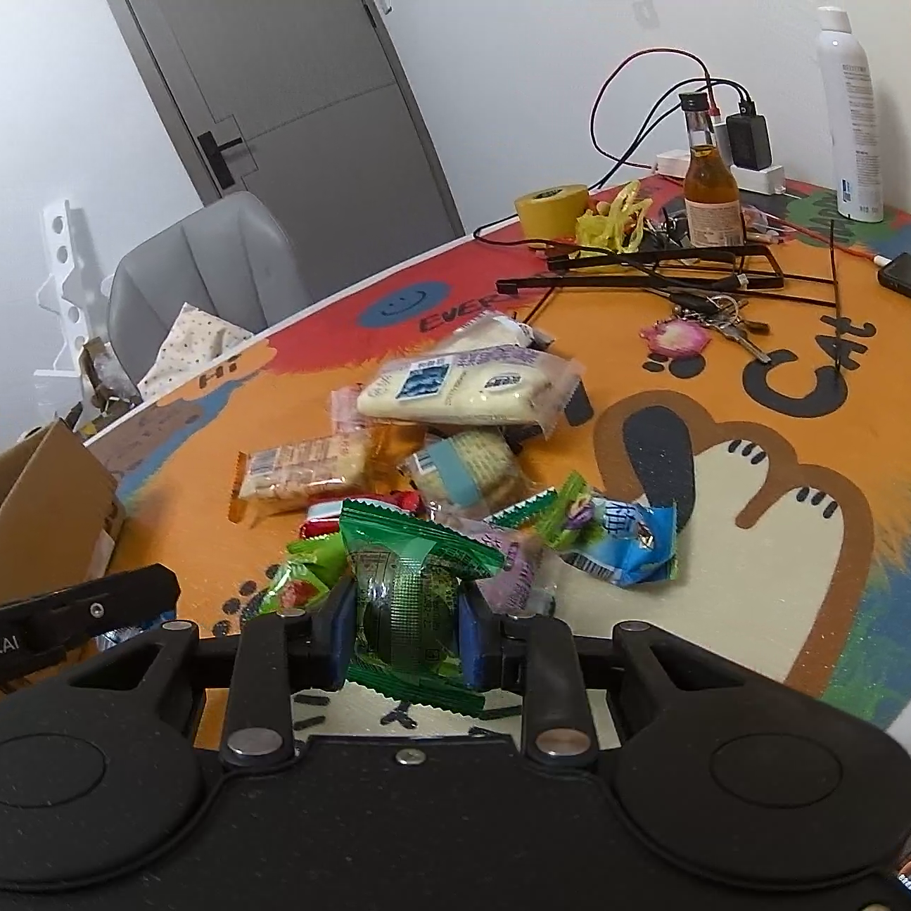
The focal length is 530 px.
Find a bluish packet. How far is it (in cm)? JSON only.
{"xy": [627, 547], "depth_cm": 19.4}
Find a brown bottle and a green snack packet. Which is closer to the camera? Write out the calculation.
Brown bottle: at (713, 211), depth ≈ 34.9 cm
Green snack packet: at (409, 563), depth ≈ 13.2 cm
Compare the depths: 13.2 < 34.9
Answer: green snack packet
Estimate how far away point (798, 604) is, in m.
0.16
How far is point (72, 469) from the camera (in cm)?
33.2
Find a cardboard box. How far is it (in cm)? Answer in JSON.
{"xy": [34, 522], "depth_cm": 28.0}
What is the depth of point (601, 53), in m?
0.70
